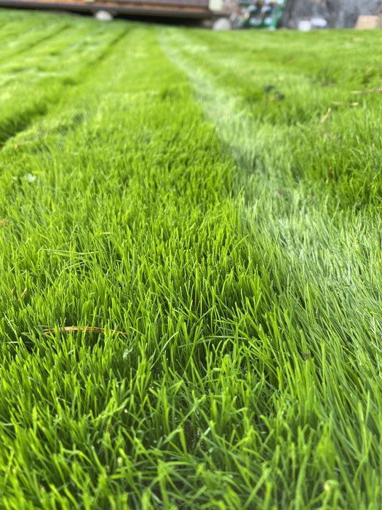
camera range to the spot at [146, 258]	50.8 cm.
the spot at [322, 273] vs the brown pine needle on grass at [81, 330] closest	The brown pine needle on grass at [81, 330].
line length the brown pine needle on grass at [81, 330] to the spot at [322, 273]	27.1 cm.
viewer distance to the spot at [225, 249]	49.9 cm.
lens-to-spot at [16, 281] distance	48.0 cm.
